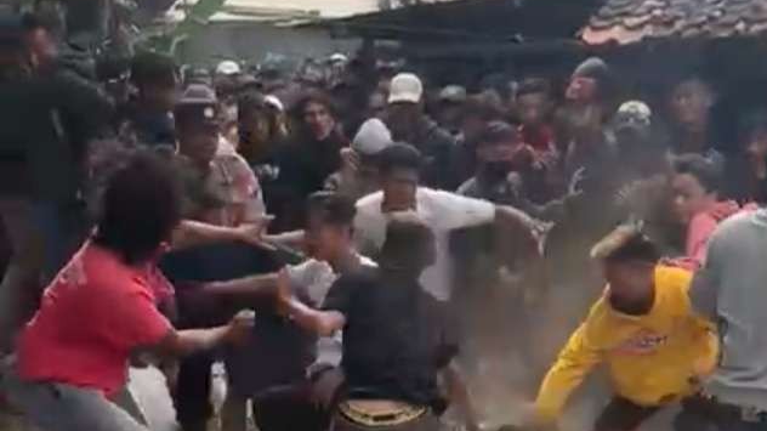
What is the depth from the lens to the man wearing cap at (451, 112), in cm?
1283.6
